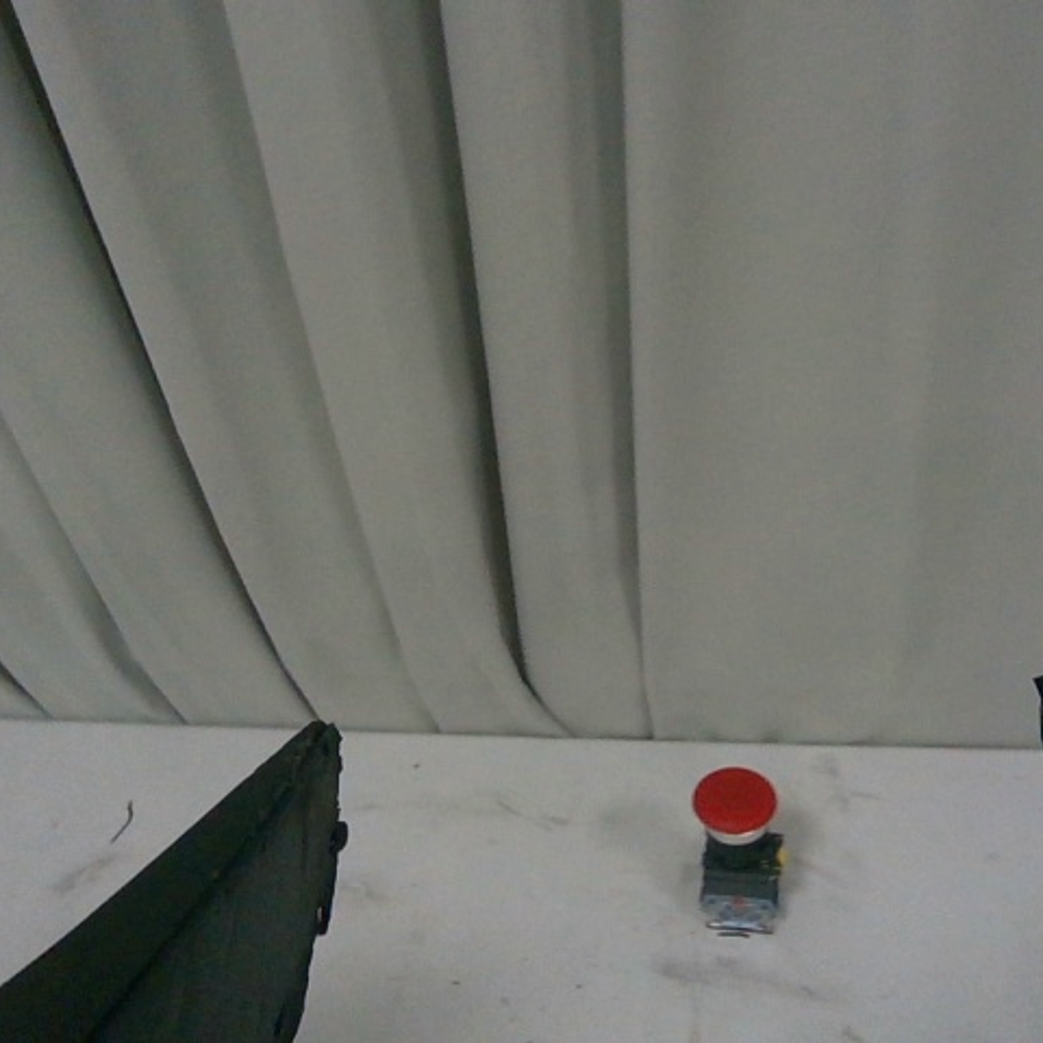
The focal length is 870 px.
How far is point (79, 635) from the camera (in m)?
0.570
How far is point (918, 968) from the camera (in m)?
0.387
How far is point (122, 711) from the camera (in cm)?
61.8
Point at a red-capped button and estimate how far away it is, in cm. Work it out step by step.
Location: (733, 802)
Opposite edges: (694, 801), (776, 801)
Size in pixels = 776 - 694 = 82 px
Real size ≈ 3.7 cm
Distance from the camera = focal length × real size / size in pixels = 870 × 3.7 / 82 = 39.3 cm
